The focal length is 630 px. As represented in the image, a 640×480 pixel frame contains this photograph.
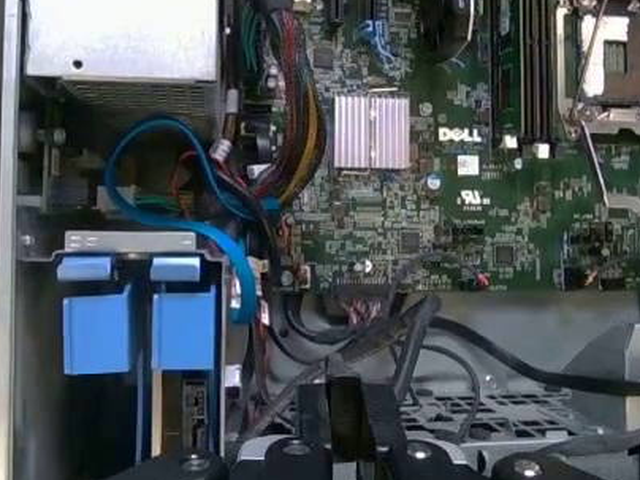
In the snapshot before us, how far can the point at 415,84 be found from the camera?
36.5cm

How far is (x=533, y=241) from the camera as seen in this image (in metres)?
0.379

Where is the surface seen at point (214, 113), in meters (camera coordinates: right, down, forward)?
(-0.044, -0.052, 0.255)

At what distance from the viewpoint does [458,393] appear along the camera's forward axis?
37.9 cm

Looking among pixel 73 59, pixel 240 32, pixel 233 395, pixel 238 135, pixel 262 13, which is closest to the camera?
pixel 73 59

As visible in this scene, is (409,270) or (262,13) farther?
(409,270)

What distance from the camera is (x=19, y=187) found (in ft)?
0.701

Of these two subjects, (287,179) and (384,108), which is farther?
(384,108)

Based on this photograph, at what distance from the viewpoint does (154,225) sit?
0.820ft

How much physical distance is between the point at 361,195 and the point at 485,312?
106 millimetres

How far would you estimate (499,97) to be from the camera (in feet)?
1.192

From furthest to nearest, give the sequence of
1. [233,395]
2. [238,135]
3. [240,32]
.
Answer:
[238,135]
[240,32]
[233,395]

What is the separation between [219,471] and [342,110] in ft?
0.897

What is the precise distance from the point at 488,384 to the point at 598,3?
0.240 m

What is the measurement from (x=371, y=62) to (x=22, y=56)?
211 mm

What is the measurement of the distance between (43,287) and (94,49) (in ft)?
0.296

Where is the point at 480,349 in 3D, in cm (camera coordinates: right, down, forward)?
(9.6, 6.5, 38.2)

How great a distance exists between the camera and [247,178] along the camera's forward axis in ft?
1.105

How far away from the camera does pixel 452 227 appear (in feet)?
1.215

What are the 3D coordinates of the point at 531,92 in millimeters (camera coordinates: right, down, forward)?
(123, -86, 365)

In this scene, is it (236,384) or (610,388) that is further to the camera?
(610,388)

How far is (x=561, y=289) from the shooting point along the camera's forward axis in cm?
38.3

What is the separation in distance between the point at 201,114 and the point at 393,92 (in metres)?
0.145
